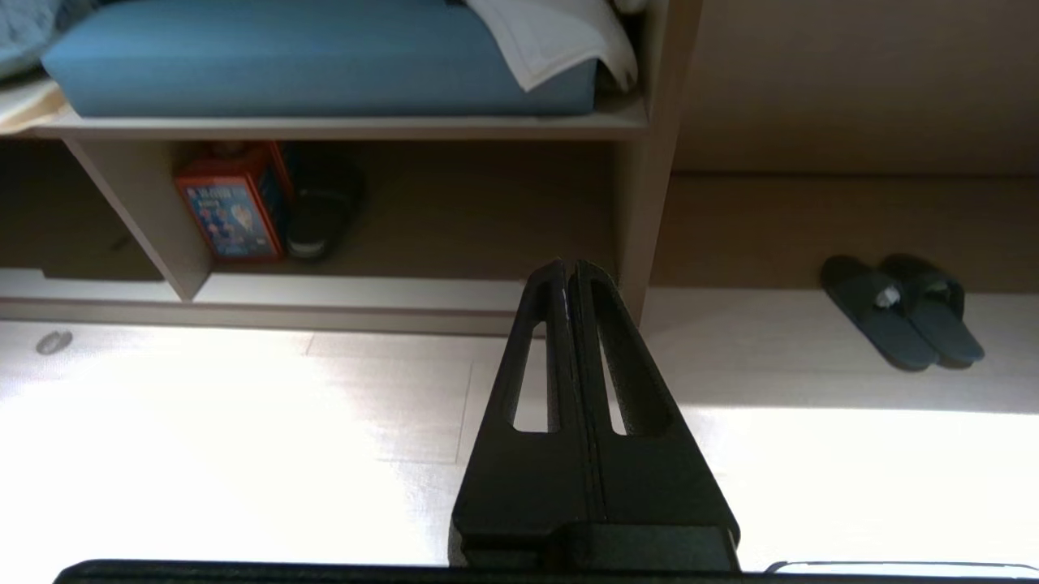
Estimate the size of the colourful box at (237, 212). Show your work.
Real size ≈ 19.5 cm
Endpoints: (220, 158), (252, 259)
Apparent size = √((252 − 220)² + (259 − 158)²) = 106 px
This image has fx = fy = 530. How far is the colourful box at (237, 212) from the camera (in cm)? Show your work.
Distance from the camera = focal length × real size / apparent size = 530 × 19.5 / 106 = 97.5 cm
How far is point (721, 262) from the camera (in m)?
1.096
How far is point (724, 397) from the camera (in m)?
0.891
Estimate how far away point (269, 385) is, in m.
0.939
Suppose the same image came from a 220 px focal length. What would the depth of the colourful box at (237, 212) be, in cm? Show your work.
Distance from the camera = focal length × real size / apparent size = 220 × 19.5 / 106 = 40.5 cm
